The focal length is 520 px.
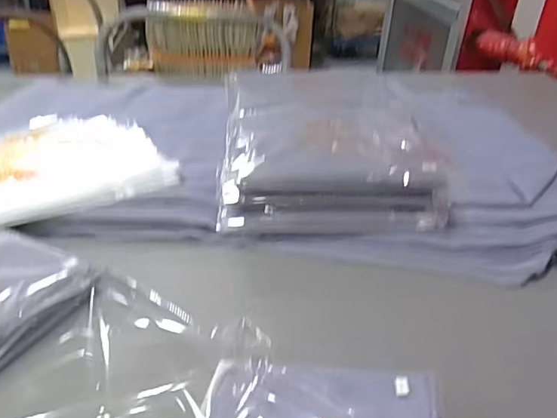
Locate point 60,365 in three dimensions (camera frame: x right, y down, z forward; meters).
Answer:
(-0.227, 0.163, 0.536)

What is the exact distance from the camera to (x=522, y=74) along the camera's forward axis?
5.474 ft

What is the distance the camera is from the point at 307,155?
27.99 inches

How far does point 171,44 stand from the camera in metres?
1.340

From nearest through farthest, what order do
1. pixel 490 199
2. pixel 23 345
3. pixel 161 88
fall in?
1. pixel 23 345
2. pixel 490 199
3. pixel 161 88

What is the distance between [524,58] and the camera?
5.433 ft

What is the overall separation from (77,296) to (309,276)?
0.312 meters

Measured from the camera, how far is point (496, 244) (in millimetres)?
704

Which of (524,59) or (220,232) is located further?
(524,59)

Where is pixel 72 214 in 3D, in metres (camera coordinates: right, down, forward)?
(-0.289, 0.008, 0.718)

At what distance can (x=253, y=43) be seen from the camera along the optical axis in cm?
136.7

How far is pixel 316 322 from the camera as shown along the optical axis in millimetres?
742

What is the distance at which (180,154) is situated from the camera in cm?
89.0

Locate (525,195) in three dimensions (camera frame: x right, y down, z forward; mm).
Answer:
(388, -22, 816)

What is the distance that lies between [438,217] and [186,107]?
0.562 m

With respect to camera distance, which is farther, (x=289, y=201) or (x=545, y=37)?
(x=545, y=37)

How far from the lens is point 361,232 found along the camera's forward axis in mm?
727

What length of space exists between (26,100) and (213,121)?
0.379 metres

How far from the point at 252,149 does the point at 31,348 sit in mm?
374

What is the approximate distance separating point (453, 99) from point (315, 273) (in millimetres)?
740

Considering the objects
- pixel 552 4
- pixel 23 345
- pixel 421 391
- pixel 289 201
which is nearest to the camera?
pixel 421 391

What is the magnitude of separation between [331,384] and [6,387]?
32.2 cm

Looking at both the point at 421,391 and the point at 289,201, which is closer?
the point at 421,391
